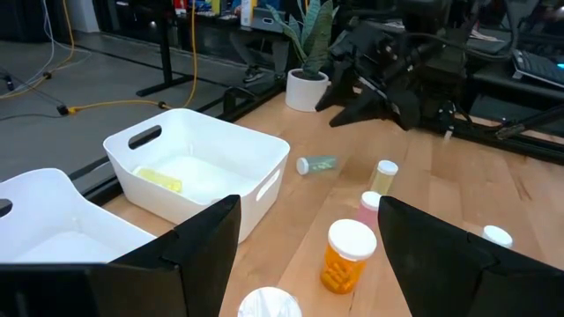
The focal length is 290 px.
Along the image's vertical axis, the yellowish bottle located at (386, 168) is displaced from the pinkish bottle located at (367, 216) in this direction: up.
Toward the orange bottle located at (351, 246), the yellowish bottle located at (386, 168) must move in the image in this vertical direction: down.
